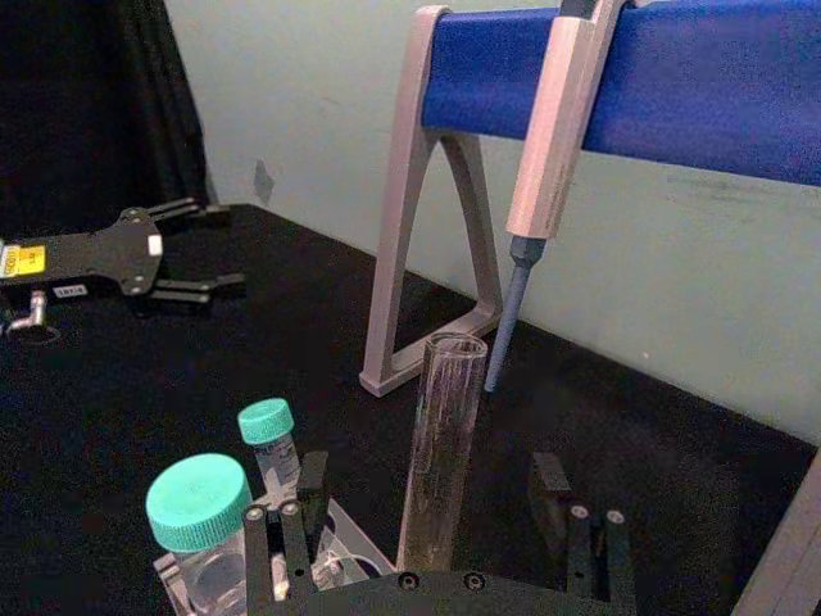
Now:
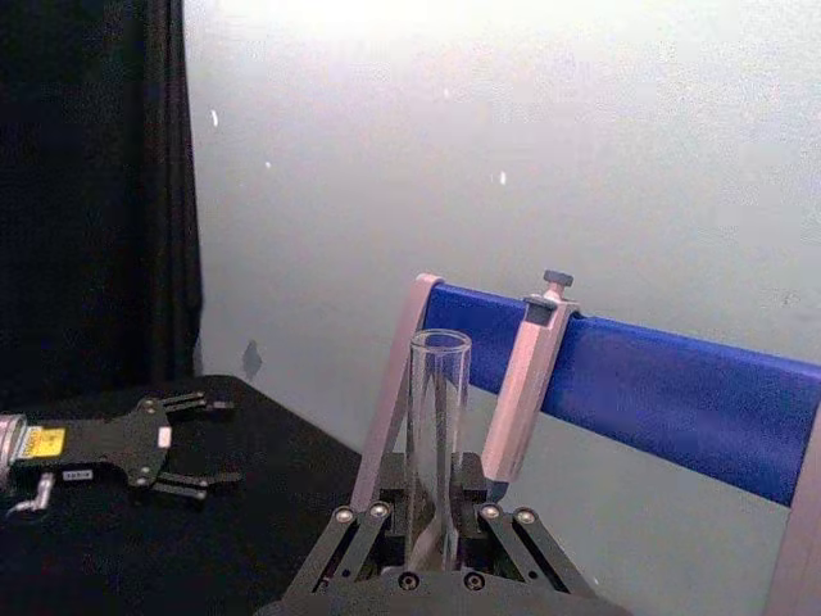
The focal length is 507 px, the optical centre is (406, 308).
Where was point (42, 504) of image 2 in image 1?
[38, 321]
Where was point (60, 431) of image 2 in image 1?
[41, 248]
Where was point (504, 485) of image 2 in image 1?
[540, 243]
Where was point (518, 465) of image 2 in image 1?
[556, 218]
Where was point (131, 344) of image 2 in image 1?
[138, 183]
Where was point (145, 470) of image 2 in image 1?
[139, 279]
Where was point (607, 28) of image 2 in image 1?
out of view
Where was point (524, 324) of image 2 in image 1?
[557, 20]
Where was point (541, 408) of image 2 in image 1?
[583, 145]
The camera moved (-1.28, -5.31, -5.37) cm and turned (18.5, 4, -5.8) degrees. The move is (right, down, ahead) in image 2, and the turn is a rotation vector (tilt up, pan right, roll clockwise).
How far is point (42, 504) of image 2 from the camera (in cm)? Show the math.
In image 1: (38, 321)
Lens distortion: small
Without the rotation = (38, 321) rotated by (-18.5, -4, 5.8) degrees = (-49, 453)
Disparity in x = -49 - 42 = -91 px
Pixels from centre = -49 - 406 = -455 px
Depth = (focal length · move right - pixels from centre · move ahead) / disparity = (507 · (-1.28) - (-455) · (-5.37)) / (-91) = (-648.96 - 2443.35) / (-91) = -3092.31 / (-91) = 34.0 cm
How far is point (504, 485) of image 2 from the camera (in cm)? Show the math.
In image 1: (540, 243)
Lens distortion: small
Without the rotation = (540, 243) rotated by (-18.5, -4, 5.8) degrees = (502, 420)
Disparity in y = 420 - 485 = -65 px
Pixels from centre = 420 - 308 = 112 px
Depth = (focal length · move down - pixels from centre · move ahead) / disparity = (507 · (-5.31) - 112 · (-5.37)) / (-65) = (-2692.17 - (-601.44)) / (-65) = -2090.73 / (-65) = 32.2 cm
